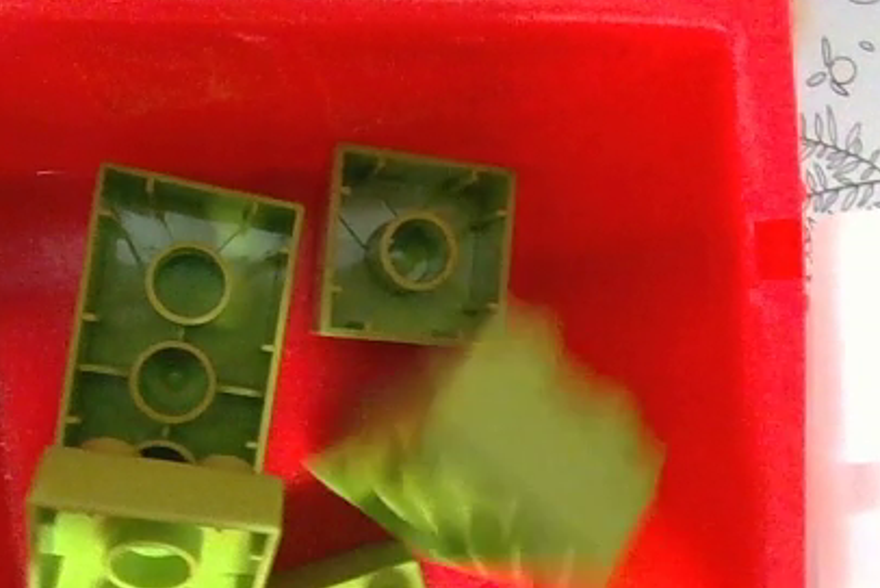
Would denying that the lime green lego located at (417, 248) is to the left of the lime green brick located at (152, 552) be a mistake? No.
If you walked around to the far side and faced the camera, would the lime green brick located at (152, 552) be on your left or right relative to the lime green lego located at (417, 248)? Right.
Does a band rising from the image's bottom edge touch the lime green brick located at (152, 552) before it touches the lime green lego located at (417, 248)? Yes.
